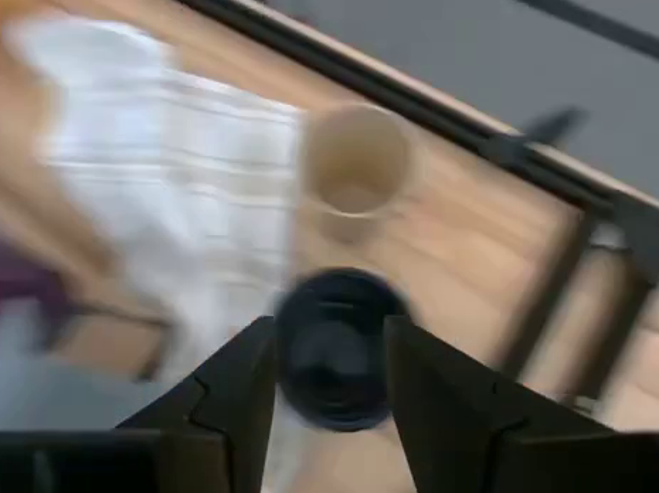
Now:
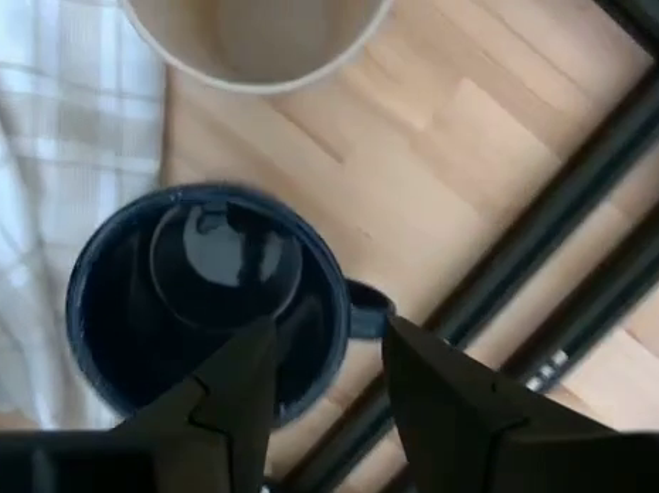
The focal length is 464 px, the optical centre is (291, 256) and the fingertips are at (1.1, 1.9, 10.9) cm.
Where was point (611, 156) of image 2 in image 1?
[569, 261]
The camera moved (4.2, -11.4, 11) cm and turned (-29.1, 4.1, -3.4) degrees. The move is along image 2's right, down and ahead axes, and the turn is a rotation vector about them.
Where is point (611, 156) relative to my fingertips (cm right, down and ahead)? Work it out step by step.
Match in image 1: (569, 261)
Lens distortion: small
Without the rotation = (569, 261) rotated by (29.1, -4.1, 3.4) degrees = (563, 28)
Shift in y = 28 − 156 = -128 px
Pixels from centre = 28 − 256 = -228 px
Depth = (focal length × move down − pixels from centre × move ahead) / shift = (464 × (-11.4) − (-228) × 11) / (-128) = (-5289.6 − (-2508)) / (-128) = -2781.6 / (-128) = 21.7 cm
Right of the camera = (x − centre x) × depth / focal length = (611 − 291) × 21.7 / 464 = 15.0 cm
Down from the camera = (y − centre y) × depth / focal length = (156 − 256) × 21.7 / 464 = -4.7 cm
Offset = (right, down, depth) − fingertips = (15.0, -4.7, 21.7) − (1.1, 1.9, 10.9) = (13.9, -6.6, 10.8) cm
Between the fingers? no
